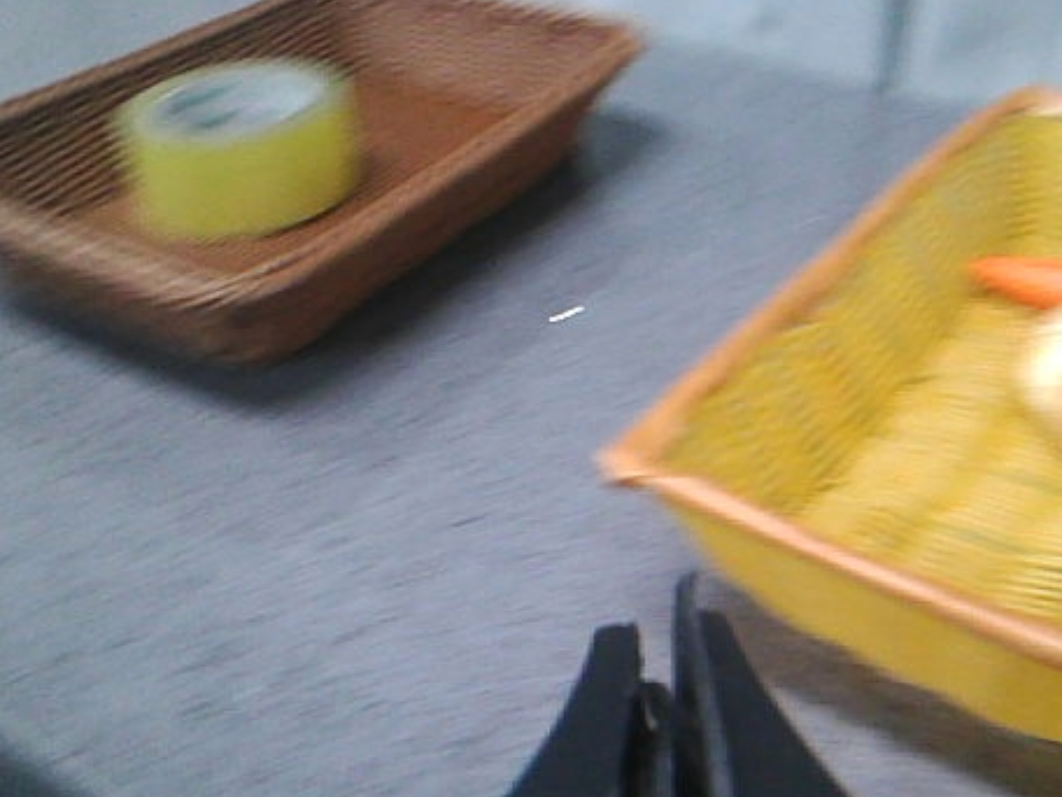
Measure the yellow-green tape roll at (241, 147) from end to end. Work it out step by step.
Real size ≈ 11.6 cm
Endpoints: (125, 170), (357, 129)
Apparent size = √((357 - 125)² + (170 - 129)²) = 236 px
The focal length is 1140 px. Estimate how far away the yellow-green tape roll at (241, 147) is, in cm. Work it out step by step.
Distance = focal length × real size / apparent size = 1140 × 11.6 / 236 = 56.0 cm
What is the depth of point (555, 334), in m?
0.546
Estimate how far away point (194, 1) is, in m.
0.902
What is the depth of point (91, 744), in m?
0.361
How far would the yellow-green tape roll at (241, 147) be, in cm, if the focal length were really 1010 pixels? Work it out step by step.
Distance = focal length × real size / apparent size = 1010 × 11.6 / 236 = 49.6 cm
